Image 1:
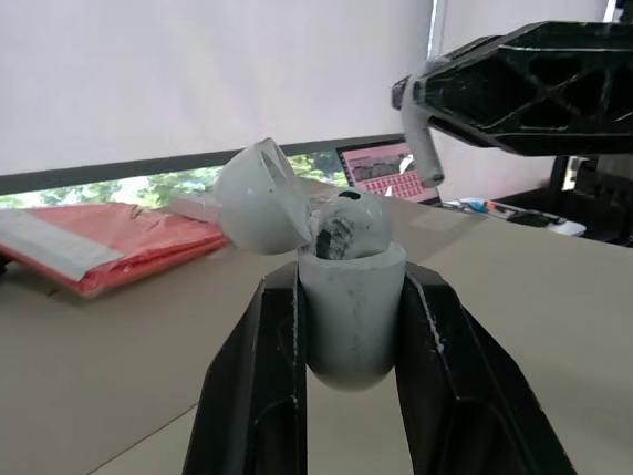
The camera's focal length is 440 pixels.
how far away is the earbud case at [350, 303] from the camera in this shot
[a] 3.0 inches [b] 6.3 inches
a
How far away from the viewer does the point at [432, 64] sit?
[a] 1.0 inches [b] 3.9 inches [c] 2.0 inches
b
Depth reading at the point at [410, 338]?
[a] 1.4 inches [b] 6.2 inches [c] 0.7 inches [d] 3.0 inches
d
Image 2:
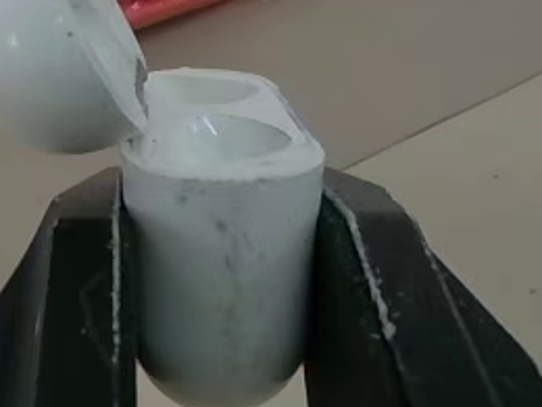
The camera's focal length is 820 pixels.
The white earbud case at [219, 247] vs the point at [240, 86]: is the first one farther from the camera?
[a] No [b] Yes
a
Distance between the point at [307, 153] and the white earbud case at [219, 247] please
0.5 inches
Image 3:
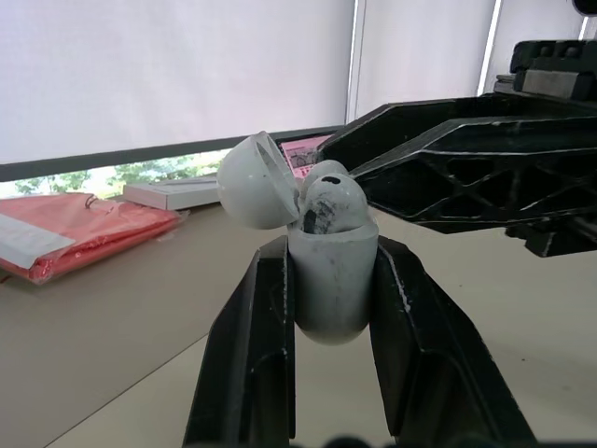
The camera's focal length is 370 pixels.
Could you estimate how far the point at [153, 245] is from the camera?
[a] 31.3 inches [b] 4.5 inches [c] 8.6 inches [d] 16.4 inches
d
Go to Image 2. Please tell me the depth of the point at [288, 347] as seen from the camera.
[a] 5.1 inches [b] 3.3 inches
b
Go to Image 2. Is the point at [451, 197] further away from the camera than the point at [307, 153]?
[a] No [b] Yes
b
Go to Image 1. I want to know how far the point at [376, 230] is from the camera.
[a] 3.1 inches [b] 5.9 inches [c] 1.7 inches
a
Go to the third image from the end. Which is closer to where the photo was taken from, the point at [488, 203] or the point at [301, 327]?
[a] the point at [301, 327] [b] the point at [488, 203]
a
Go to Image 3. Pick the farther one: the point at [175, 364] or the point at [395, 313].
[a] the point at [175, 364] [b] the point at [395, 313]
a
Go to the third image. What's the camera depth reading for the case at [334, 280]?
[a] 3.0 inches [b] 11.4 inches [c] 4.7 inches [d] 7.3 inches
a
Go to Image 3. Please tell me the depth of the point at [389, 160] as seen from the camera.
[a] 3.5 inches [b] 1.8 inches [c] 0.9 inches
a
